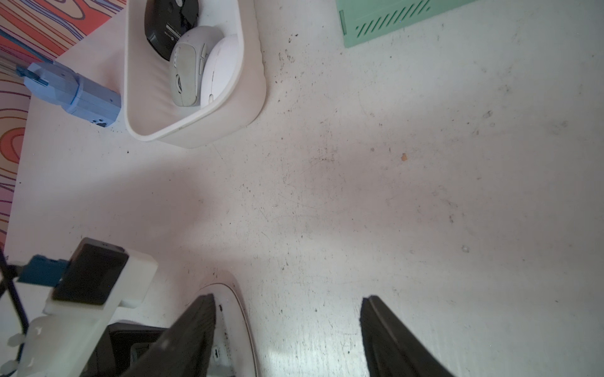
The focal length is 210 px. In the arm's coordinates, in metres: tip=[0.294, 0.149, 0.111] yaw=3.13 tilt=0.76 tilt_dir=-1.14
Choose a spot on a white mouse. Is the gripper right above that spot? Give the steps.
White mouse: at (196, 43)
Going straight down, the gripper lands at: (338, 273)
Gap right in the picture: about -0.156 m
Gap up in the picture: about 0.244 m
Picture right, in the arm's axes = (cos(yaw), sin(yaw)) = (cos(3.13), sin(3.13)) = (-1.000, 0.012)
Picture up, in the arm's axes = (-sin(yaw), cos(yaw)) = (-0.012, -1.000)
Move = gap right * picture right + gap up * picture up = -0.156 * (-1.000, 0.012) + 0.244 * (-0.012, -1.000) = (0.153, -0.246) m
New position = tip + move = (0.294, 0.149) + (0.153, -0.246) = (0.447, -0.097) m
Length of the move = sqrt(0.153^2 + (-0.246)^2) = 0.290 m
Lined up (within 0.02 m)? 0.290 >= 0.02, so no
